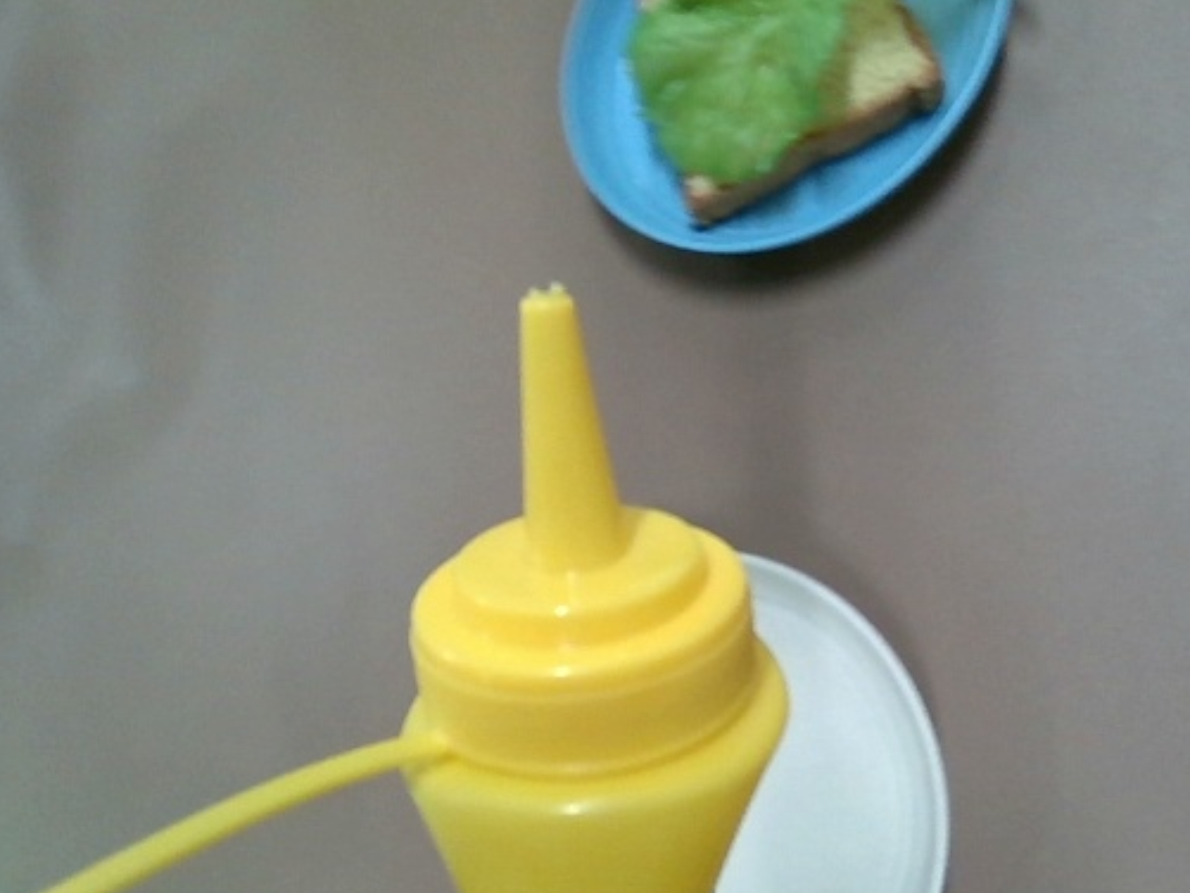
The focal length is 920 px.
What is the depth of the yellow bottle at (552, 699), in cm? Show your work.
Physical size ≈ 4.0 cm
Opposite edges: (412, 649), (758, 774)
Size in pixels = √((758 − 412)² + (774 − 649)²) = 368 px
Depth = focal length × physical size ÷ size in pixels = 920 × 4.0 ÷ 368 = 10.0 cm
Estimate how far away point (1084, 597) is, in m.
0.326
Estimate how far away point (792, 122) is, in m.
0.362
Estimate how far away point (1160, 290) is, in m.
0.326
